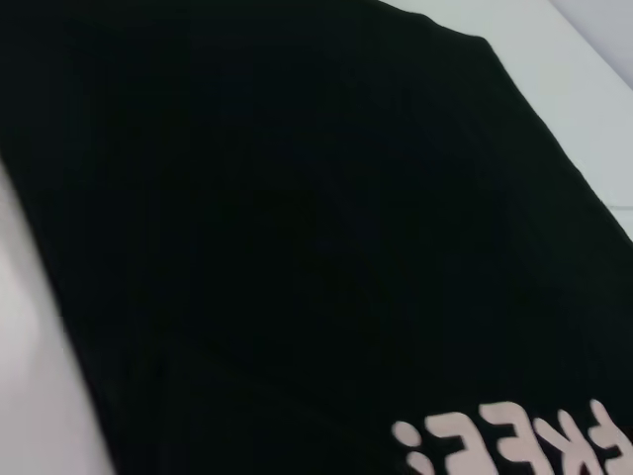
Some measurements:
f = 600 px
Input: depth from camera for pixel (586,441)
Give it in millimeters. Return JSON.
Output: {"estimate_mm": 346}
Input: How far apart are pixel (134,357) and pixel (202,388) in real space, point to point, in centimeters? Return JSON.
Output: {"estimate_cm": 3.1}
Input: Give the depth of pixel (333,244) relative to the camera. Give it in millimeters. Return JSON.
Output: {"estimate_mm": 352}
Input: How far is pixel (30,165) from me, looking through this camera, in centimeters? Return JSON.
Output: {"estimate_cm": 28.7}
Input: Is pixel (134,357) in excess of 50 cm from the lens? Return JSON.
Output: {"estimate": false}
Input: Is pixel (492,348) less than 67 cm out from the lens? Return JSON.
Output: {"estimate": true}
